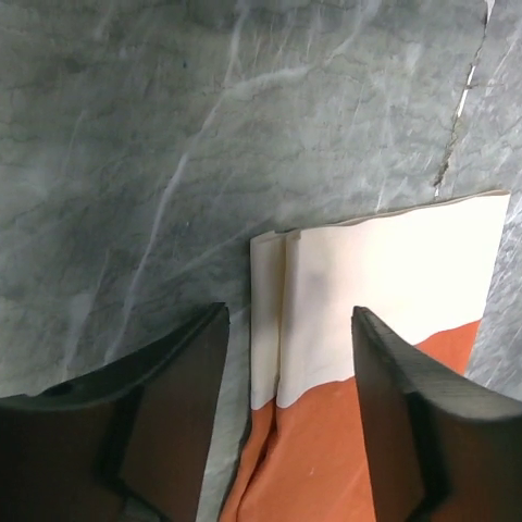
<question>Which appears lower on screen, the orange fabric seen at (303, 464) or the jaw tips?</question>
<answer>The orange fabric seen at (303, 464)</answer>
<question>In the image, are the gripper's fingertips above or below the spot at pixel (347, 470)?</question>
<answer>Above</answer>
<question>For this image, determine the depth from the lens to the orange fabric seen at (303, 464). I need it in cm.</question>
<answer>Around 21.3 centimeters</answer>
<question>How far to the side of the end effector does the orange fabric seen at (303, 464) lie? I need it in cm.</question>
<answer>Right by 0.5 centimeters</answer>
